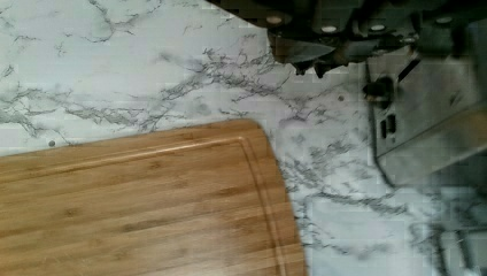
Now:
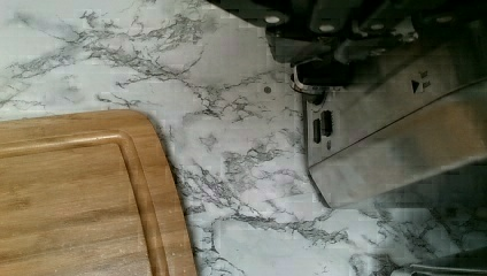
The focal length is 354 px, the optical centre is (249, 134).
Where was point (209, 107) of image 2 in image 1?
[297, 114]
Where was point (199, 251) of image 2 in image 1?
[296, 218]
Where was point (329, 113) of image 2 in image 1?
[393, 116]
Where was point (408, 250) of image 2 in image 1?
[457, 221]
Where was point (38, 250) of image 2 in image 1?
[196, 214]
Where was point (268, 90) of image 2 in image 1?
[341, 98]
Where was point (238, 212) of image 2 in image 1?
[322, 191]
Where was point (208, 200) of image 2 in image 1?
[300, 183]
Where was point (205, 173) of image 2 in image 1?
[296, 163]
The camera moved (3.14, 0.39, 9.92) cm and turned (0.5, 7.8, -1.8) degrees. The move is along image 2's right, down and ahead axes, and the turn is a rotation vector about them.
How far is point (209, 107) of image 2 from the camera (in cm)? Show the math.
In image 1: (297, 114)
Lens distortion: small
Corrected for the turn = (297, 114) rotated by (-0.5, -7.8, 1.8) degrees = (249, 118)
Parallax in x = 249 - 209 = 40 px
Pixels from centre = 249 - 249 = 0 px
Depth = (focal length · move right - pixels from centre · move ahead) / parallax = (354 · 3.14 - 0 · 9.92) / 40 = (1111.56 - 0) / 40 = 1111.56 / 40 = 27.8 cm
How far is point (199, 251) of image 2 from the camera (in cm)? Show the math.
In image 1: (296, 218)
Lens distortion: small
Corrected for the turn = (296, 218) rotated by (-0.5, -7.8, 1.8) degrees = (245, 221)
Parallax in x = 245 - 199 = 46 px
Pixels from centre = 245 - 249 = -4 px
Depth = (focal length · move right - pixels from centre · move ahead) / parallax = (354 · 3.14 - (-4) · 9.92) / 46 = (1111.56 - (-39.68)) / 46 = 1151.24 / 46 = 25.0 cm
